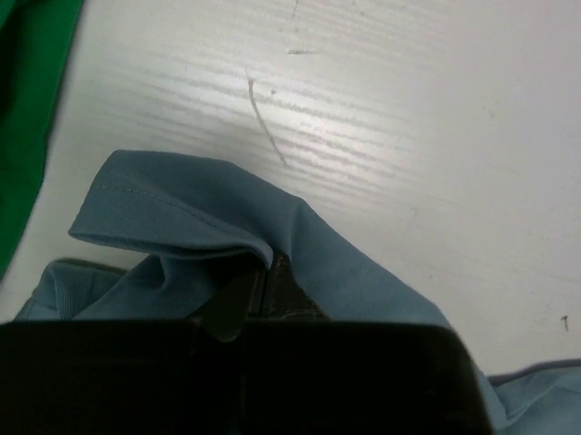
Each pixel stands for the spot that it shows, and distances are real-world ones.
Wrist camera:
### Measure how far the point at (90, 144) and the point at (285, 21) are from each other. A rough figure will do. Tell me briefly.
Best guess: 0.09 m.

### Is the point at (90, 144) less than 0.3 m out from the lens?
Yes.

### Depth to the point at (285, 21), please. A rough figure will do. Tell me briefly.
Roughly 0.14 m.

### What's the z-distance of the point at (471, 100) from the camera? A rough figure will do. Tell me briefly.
I'd say 0.16 m.

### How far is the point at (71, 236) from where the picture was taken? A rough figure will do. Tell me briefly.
Maybe 0.15 m.

